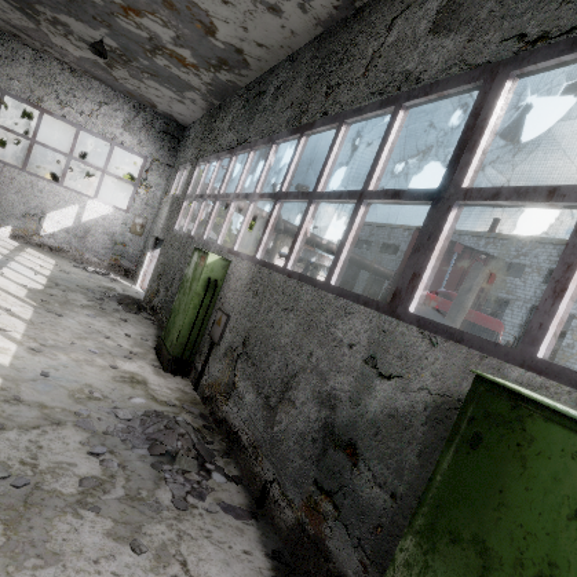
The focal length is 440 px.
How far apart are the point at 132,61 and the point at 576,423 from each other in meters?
15.3

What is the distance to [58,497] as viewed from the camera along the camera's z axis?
3789 millimetres

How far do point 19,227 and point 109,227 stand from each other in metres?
3.27

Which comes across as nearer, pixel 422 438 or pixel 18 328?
pixel 422 438

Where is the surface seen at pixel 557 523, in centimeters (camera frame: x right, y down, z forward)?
(126, 111, 198)

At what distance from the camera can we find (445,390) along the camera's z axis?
335 centimetres

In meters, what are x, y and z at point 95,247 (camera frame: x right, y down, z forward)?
(-8.10, -1.65, 18.65)

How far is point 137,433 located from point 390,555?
3.58m

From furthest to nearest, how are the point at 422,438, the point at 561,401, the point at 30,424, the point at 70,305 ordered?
the point at 70,305, the point at 30,424, the point at 422,438, the point at 561,401

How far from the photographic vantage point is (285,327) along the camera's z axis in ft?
19.3

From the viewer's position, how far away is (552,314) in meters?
2.91

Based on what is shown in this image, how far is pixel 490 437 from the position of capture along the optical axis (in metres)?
2.41

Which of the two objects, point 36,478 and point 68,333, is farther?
point 68,333

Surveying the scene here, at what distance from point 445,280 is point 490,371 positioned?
1233cm

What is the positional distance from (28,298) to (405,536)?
9.94 m

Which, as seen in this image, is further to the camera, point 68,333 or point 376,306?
point 68,333

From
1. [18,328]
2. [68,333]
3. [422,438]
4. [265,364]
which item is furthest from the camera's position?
[68,333]

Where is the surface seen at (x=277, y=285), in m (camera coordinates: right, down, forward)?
(-0.16, -0.01, 6.53)

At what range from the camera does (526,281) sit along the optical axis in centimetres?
2975

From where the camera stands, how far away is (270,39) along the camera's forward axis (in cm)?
938

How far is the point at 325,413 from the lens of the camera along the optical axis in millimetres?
4513

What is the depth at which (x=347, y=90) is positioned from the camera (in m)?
6.67

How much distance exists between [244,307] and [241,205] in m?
15.1
